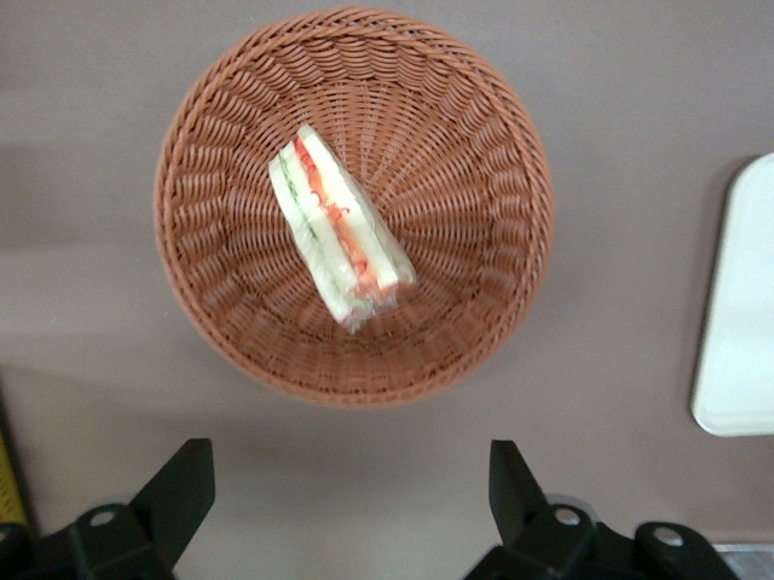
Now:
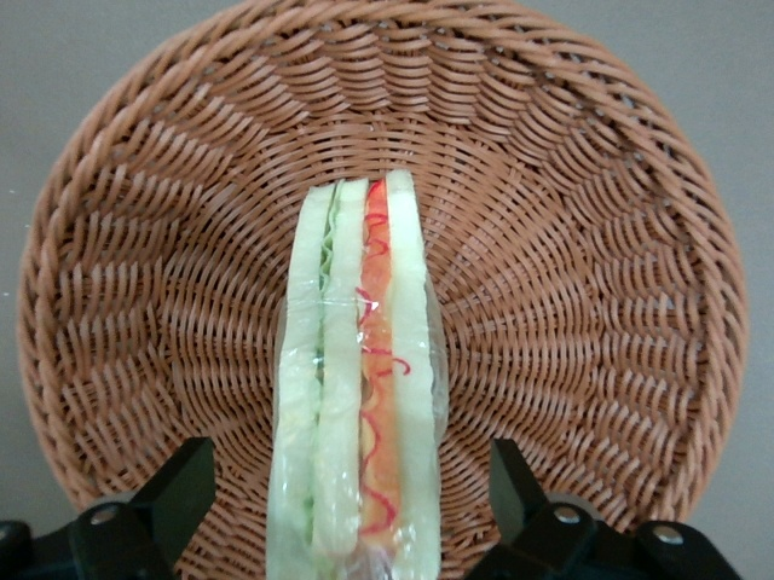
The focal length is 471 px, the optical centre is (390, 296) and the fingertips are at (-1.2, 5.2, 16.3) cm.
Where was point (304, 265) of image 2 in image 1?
[284, 198]
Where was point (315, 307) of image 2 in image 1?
[297, 212]
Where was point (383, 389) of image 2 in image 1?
[341, 223]
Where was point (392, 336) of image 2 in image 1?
[335, 202]
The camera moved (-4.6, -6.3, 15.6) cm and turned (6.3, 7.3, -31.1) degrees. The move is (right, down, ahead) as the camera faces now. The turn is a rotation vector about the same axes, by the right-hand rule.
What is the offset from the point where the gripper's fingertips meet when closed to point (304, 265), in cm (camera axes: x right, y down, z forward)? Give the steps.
In image 1: (284, 198)
Lens distortion: small
Corrected for the turn = (284, 198) rotated by (-6.3, -7.3, 31.1) degrees = (279, 190)
Disparity in y = 190 − 265 = -75 px
Pixels from centre = 190 − 296 = -106 px
Depth = (focal length × move down − pixels from centre × move ahead) / disparity = (471 × (-6.3) − (-106) × 15.6) / (-75) = (-2967.3 − (-1653.6)) / (-75) = -1313.7 / (-75) = 17.5 cm
Right of the camera = (x − centre x) × depth / focal length = (304 − 390) × 17.5 / 471 = -3.2 cm
Down from the camera = (y − centre y) × depth / focal length = (265 − 296) × 17.5 / 471 = -1.2 cm
From the fingertips = (right, down, depth) − fingertips = (-3.2, -1.2, 17.5) − (-1.2, 5.2, 16.3) = (-2.0, -6.4, 1.2) cm
Between the fingers? no
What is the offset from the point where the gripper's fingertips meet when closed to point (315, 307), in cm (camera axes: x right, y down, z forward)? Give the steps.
In image 1: (297, 212)
Lens distortion: small
Corrected for the turn = (297, 212) rotated by (-6.3, -7.3, 31.1) degrees = (282, 209)
Disparity in y = 209 − 307 = -98 px
Pixels from centre = 209 − 296 = -87 px
Depth = (focal length × move down − pixels from centre × move ahead) / disparity = (471 × (-6.3) − (-87) × 15.6) / (-98) = (-2967.3 − (-1357.2)) / (-98) = -1610.1 / (-98) = 16.4 cm
Right of the camera = (x − centre x) × depth / focal length = (315 − 390) × 16.4 / 471 = -2.6 cm
Down from the camera = (y − centre y) × depth / focal length = (307 − 296) × 16.4 / 471 = 0.4 cm
From the fingertips = (right, down, depth) − fingertips = (-2.6, 0.4, 16.4) − (-1.2, 5.2, 16.3) = (-1.4, -4.8, 0.1) cm
Between the fingers? no
